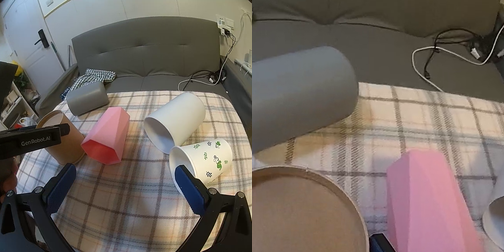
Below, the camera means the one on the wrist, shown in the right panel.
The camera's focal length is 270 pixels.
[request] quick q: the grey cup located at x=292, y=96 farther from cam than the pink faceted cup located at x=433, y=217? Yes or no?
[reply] Yes
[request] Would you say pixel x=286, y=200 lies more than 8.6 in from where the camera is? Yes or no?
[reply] No
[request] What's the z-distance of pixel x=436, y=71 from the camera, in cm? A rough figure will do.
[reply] About 72 cm
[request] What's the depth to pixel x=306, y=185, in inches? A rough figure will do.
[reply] About 5 in
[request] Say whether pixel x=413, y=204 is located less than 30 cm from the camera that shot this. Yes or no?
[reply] Yes
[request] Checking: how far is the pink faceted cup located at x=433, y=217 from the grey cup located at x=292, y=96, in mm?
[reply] About 127 mm
